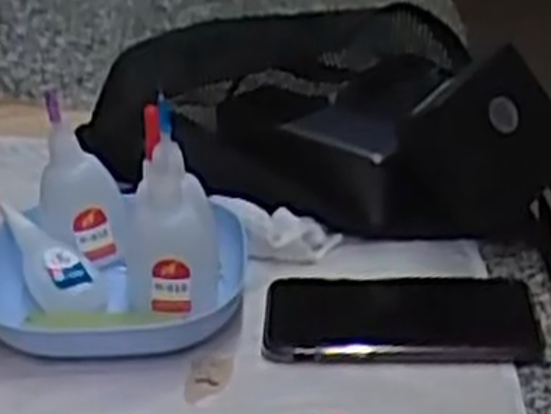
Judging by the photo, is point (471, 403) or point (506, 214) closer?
point (471, 403)

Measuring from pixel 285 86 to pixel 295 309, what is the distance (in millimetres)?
195

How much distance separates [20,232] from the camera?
61.5 cm

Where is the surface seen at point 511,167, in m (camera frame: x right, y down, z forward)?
(0.132, -0.022, 0.616)

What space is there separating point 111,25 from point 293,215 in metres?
0.478

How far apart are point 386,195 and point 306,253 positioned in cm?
5.5

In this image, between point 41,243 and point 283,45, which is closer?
point 41,243

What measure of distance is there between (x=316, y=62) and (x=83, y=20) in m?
0.368

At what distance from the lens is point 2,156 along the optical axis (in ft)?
2.573

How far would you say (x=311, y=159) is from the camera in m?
0.649

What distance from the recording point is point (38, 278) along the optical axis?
0.579 metres

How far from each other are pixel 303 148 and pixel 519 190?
0.419 ft

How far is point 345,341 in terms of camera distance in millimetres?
537

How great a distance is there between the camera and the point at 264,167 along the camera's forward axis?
2.129ft

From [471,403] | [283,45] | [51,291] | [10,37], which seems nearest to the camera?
[471,403]

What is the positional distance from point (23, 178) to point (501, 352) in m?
0.374

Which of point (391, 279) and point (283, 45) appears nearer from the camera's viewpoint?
point (391, 279)

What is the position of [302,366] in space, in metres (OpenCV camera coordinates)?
(0.013, 0.078, 0.532)

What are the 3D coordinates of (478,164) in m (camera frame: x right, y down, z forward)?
(0.113, -0.023, 0.614)

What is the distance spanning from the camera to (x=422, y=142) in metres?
0.603

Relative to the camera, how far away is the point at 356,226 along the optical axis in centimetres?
63.7

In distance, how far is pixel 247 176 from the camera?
2.107ft

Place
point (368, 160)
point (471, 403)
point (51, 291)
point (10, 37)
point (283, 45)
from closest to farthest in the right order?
1. point (471, 403)
2. point (51, 291)
3. point (368, 160)
4. point (283, 45)
5. point (10, 37)
